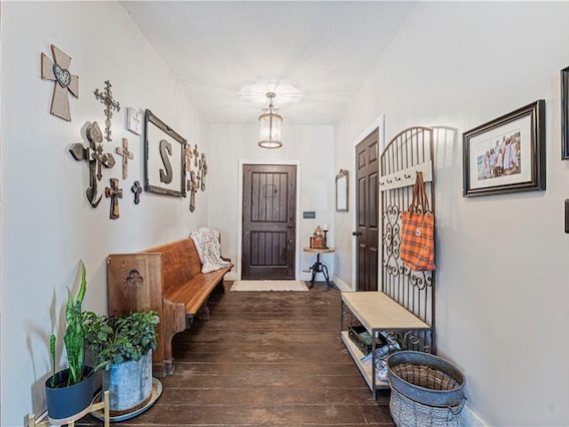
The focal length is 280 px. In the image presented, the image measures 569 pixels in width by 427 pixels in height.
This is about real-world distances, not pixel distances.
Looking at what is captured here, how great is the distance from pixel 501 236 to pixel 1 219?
2.09 m

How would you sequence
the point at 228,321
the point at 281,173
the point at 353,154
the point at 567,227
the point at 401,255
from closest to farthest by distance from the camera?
1. the point at 567,227
2. the point at 401,255
3. the point at 228,321
4. the point at 353,154
5. the point at 281,173

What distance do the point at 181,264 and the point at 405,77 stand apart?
2.58m

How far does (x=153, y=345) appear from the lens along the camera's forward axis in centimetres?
158

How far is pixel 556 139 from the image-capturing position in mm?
995

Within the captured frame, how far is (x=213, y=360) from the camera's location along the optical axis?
6.72ft

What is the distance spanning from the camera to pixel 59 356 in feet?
4.66

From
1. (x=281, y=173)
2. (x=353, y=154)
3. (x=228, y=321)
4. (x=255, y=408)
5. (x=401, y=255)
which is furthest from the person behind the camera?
(x=281, y=173)

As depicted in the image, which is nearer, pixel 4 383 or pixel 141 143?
pixel 4 383

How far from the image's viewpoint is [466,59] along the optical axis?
145cm

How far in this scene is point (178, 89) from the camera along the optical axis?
124 inches

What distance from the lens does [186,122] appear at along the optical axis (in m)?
3.46

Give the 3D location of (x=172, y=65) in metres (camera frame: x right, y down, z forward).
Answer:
(-1.13, -1.49, 2.80)

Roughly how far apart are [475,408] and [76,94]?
262 cm

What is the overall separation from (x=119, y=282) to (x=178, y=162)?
1.64m

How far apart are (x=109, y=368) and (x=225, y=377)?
2.33 feet

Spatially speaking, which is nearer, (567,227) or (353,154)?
(567,227)

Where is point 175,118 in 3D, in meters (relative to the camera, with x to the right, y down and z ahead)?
(-1.21, -1.05, 3.08)

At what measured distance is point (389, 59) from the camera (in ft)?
7.99

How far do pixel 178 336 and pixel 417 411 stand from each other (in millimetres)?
1905

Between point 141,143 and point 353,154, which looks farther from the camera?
point 353,154

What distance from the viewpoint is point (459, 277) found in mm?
1513

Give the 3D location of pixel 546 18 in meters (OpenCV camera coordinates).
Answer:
(0.95, -0.71, 1.03)
